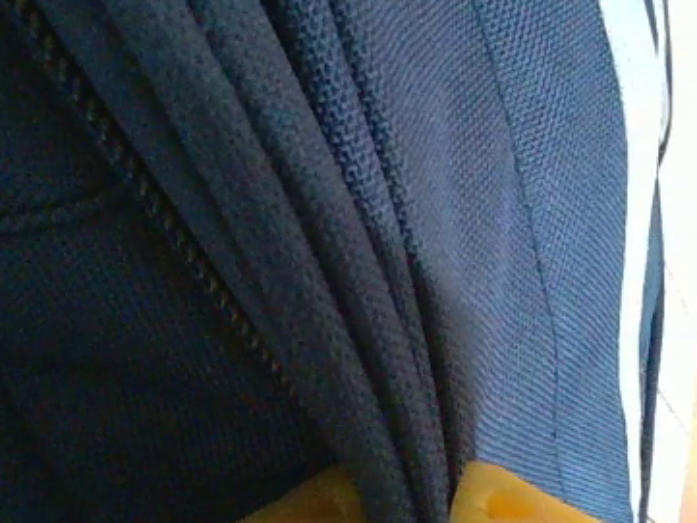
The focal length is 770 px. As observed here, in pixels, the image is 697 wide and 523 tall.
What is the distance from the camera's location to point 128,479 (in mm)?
94

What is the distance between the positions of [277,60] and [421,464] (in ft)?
0.12

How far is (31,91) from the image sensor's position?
73 mm

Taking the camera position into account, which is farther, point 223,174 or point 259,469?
point 259,469

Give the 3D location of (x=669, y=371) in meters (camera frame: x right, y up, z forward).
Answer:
(0.283, -0.097, 0.660)

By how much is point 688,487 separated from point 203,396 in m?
0.81

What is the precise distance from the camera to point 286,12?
0.222 feet

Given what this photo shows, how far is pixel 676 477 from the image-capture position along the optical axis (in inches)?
27.41

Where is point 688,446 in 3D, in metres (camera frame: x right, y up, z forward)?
(0.332, -0.181, 0.729)

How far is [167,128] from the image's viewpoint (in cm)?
6.6

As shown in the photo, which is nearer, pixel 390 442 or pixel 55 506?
pixel 390 442

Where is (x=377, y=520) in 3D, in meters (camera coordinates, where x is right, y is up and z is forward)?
(0.003, -0.023, 0.069)

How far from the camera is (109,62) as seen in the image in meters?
0.07

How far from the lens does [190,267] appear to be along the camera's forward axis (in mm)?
76

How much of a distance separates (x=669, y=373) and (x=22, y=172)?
672 mm

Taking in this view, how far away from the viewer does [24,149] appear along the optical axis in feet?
0.25

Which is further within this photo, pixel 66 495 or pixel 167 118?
pixel 66 495

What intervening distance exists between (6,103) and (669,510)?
0.73 metres

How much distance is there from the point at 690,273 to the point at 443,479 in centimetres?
72.9

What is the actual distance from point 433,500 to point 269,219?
0.03m

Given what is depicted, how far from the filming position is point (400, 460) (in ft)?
0.22
